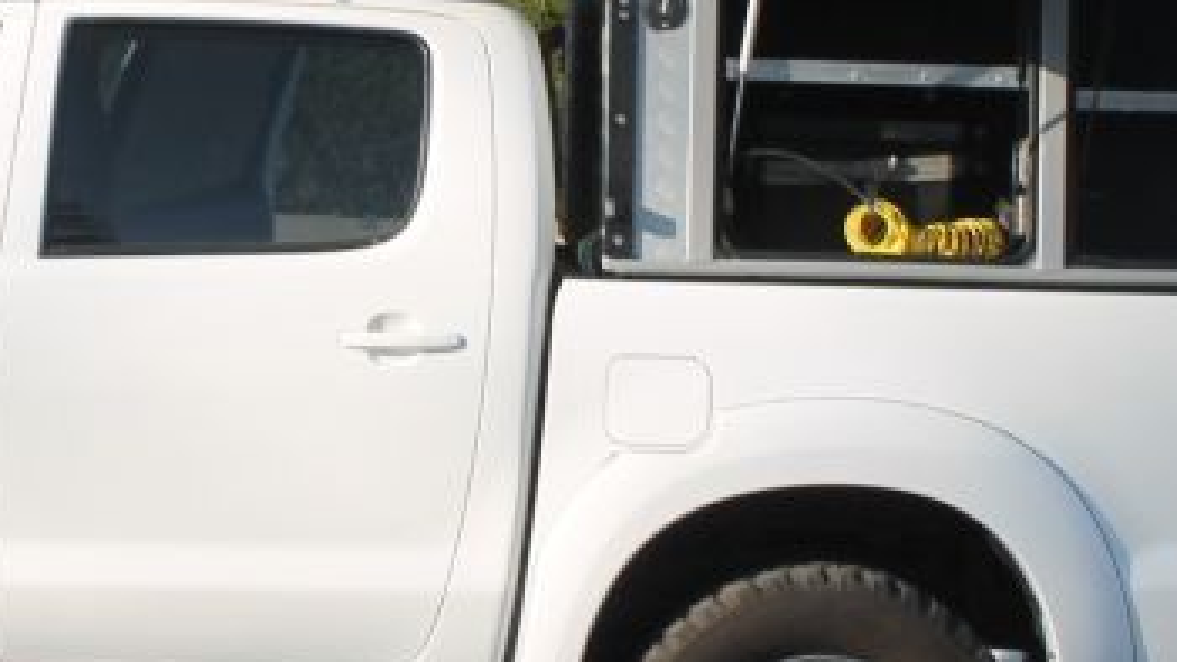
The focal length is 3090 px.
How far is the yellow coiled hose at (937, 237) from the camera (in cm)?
630.1
